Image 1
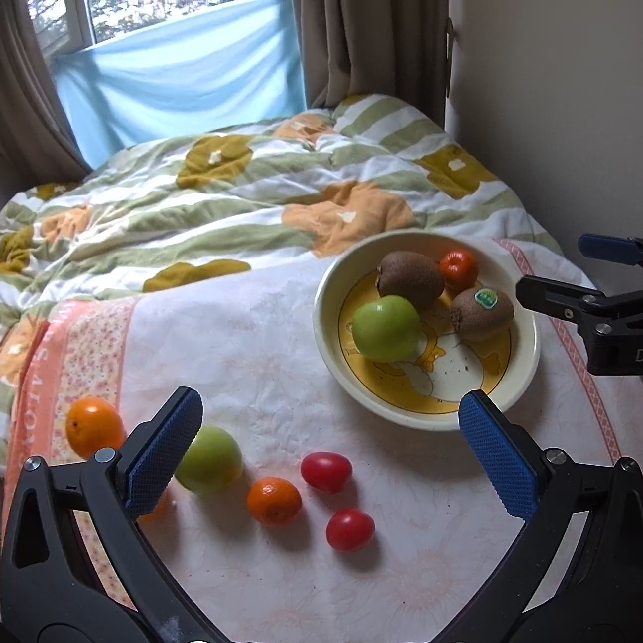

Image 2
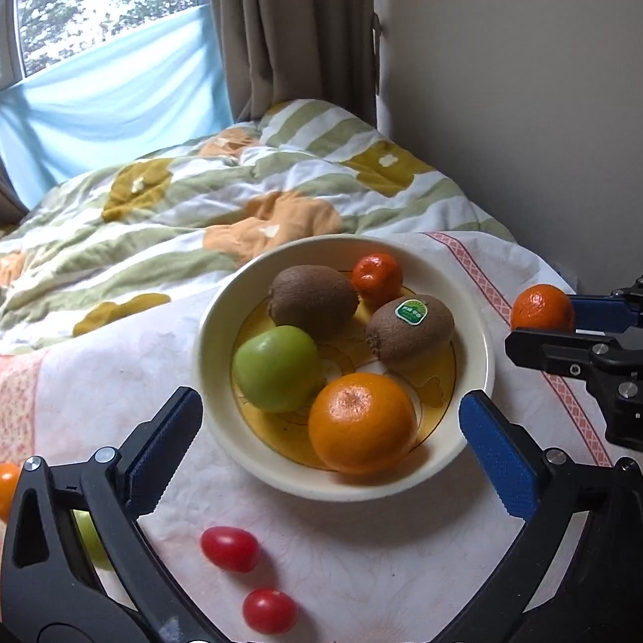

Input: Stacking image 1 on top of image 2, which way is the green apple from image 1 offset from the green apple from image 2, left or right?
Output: right
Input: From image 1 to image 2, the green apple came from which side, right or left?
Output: right
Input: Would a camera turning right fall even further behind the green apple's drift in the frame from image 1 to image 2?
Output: yes
